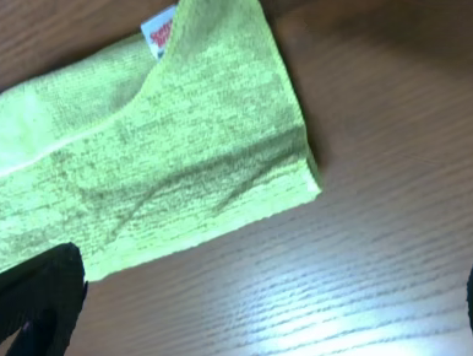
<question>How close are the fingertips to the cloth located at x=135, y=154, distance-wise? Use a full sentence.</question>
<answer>Measured at the fingertips, my distance to the cloth is 15.5 centimetres.</answer>
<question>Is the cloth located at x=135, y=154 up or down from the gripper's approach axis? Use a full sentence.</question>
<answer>For pointing at the cloth located at x=135, y=154, the required vertical shift in gripper coordinates is down.</answer>
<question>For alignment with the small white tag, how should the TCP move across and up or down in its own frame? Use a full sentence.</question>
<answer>The gripper is lined up with the small white tag once it moves 6.3 centimetres left and 3.6 centimetres up.</answer>
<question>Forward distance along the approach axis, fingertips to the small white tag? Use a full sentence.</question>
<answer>The along-axis distance from the fingertips to the small white tag works out to 14.2 centimetres.</answer>
